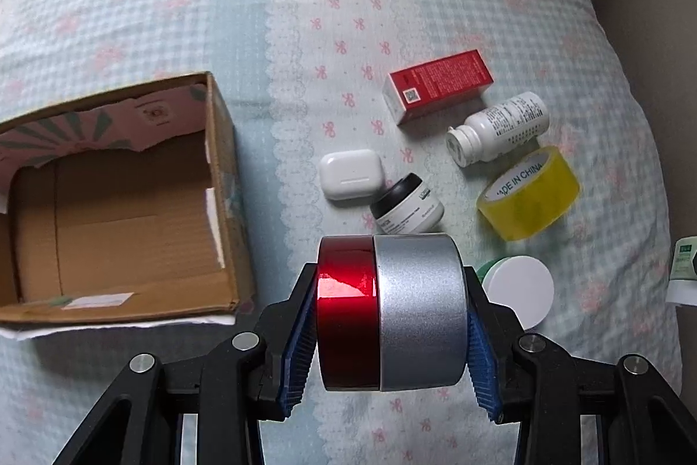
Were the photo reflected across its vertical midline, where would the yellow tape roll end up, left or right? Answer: left
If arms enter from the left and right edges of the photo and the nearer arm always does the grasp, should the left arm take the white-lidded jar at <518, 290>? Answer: no
